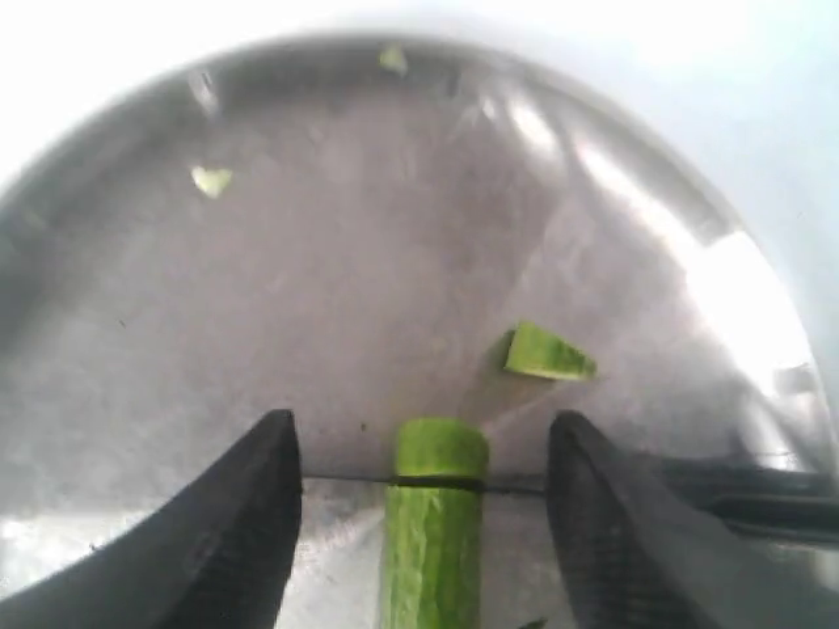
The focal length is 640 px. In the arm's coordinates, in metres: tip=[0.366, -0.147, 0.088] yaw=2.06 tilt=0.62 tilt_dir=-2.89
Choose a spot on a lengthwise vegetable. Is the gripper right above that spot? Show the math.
Lengthwise vegetable: pixel (433, 537)
Spot straight below the gripper: (382, 452)
Gap right in the image ≈ 0.011 m
Gap up in the image ≈ -0.020 m
Image right, in the arm's axes = (cos(yaw), sin(yaw)) = (cos(2.06), sin(2.06)) = (-0.470, 0.883)
Image up, in the arm's axes = (-sin(yaw), cos(yaw)) = (-0.883, -0.470)
Move = gap right × image right + gap up × image up = 0.011 × (-0.470, 0.883) + (-0.020) × (-0.883, -0.470) = (0.012, 0.019) m
Target = tip + move = (0.366, -0.147) + (0.012, 0.019) = (0.378, -0.128) m
Length of the move = √(0.012² + 0.019²) = 0.022 m
Lined up (within 0.02 m)? 0.022 ≥ 0.02, so no
